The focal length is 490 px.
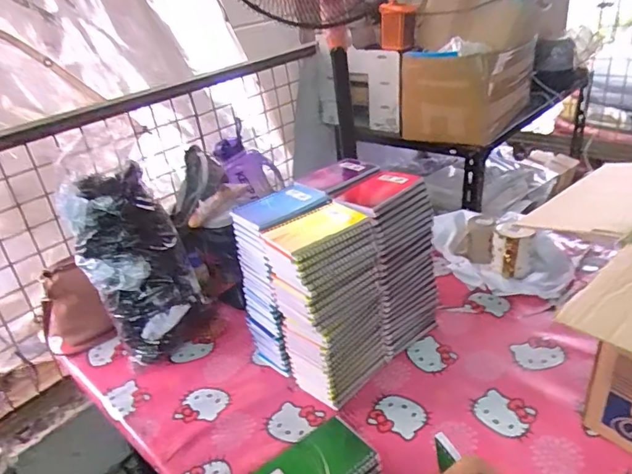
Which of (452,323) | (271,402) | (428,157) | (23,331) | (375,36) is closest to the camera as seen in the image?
(271,402)

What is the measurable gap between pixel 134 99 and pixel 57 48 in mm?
454

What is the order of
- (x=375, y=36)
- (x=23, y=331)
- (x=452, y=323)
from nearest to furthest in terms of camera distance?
(x=452, y=323) < (x=23, y=331) < (x=375, y=36)

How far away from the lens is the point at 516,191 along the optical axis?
141.6 cm

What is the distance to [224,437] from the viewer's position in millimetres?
726

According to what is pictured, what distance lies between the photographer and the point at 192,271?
0.930m

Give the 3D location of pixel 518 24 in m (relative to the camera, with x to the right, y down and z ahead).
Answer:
(0.477, -0.498, 1.156)

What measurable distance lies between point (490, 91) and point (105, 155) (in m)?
0.875

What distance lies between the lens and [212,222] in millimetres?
1016

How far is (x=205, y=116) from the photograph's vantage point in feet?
4.050

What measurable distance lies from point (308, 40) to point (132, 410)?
3.618ft

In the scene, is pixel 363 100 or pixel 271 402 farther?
pixel 363 100

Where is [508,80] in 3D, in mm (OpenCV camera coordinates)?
(479, -390, 1225)

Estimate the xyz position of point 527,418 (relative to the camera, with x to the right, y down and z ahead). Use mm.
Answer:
(300, 257, 697)

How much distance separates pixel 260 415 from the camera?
0.760m

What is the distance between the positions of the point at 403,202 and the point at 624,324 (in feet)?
1.161

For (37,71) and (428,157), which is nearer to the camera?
(37,71)

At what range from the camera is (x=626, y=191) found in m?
0.673

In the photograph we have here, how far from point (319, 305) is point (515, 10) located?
91.3 centimetres

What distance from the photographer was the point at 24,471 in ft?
3.349

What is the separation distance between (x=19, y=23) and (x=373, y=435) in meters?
1.254

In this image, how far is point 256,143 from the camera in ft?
4.648
